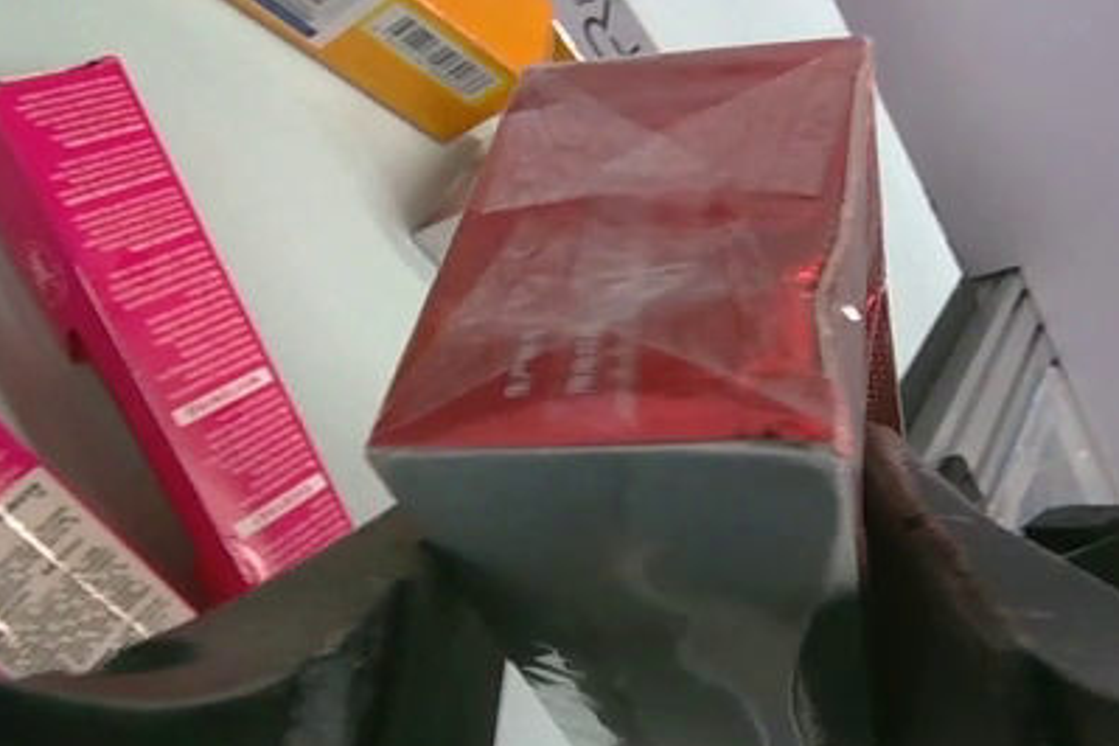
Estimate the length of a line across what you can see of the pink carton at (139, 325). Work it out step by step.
True size ≈ 3.7 cm
Edge pixels: (80, 356), (227, 281)
Apparent size = √((227 − 80)² + (356 − 281)²) = 165 px
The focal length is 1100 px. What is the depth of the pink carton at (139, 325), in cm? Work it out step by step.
Distance = focal length × true size / apparent size = 1100 × 3.7 / 165 = 24.7 cm
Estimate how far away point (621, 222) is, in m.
0.11
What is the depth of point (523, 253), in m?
0.11
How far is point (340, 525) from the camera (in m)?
0.28
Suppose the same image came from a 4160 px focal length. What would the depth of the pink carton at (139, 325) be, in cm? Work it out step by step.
Distance = focal length × true size / apparent size = 4160 × 3.7 / 165 = 93.3 cm
